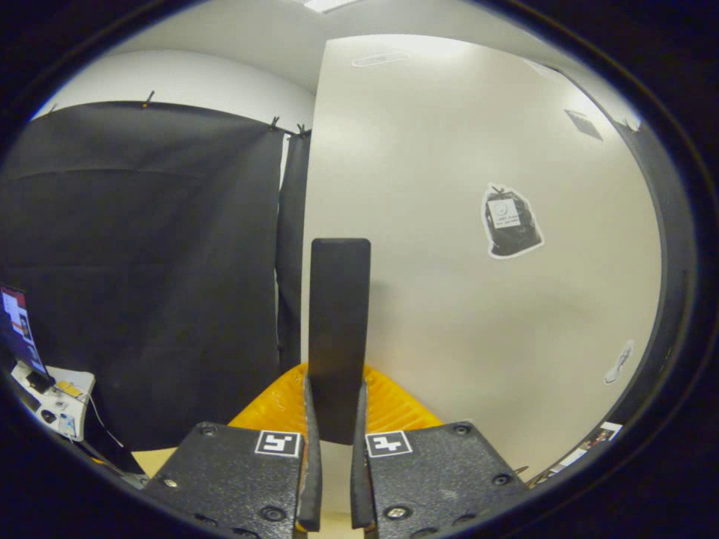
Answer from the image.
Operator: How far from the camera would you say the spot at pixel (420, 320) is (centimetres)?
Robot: 15.4 cm
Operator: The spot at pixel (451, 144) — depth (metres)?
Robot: 0.142 m
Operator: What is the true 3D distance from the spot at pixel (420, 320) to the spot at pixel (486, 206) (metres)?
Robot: 0.096 m
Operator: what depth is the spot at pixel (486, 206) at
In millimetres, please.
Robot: 137 mm
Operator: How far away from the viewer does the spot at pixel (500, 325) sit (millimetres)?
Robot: 131 mm
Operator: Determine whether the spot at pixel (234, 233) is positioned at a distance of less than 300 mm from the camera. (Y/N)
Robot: N
